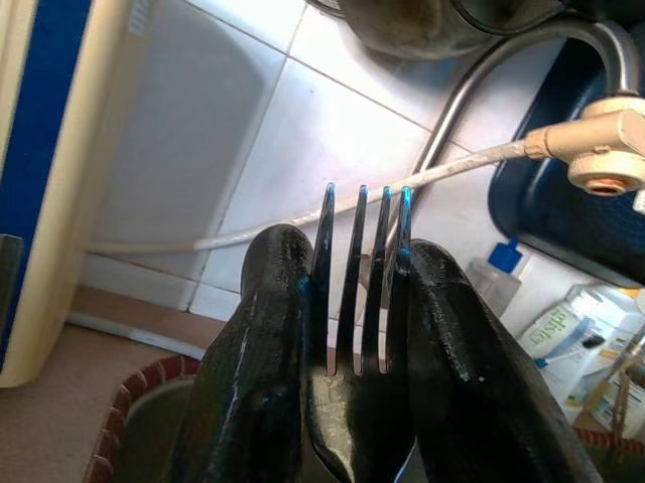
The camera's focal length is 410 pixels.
- real distance the point at (316,330) to the point at (530,202): 16.6 in.
- depth excess of the point at (530,202) over the point at (463,345): 14.8 in.
- camera distance difference the point at (305,40) vs the point at (308,444): 11.9 in.
- camera depth of the point at (618,160): 8.6 in.
- the point at (467,66) camera range: 15.9 in.
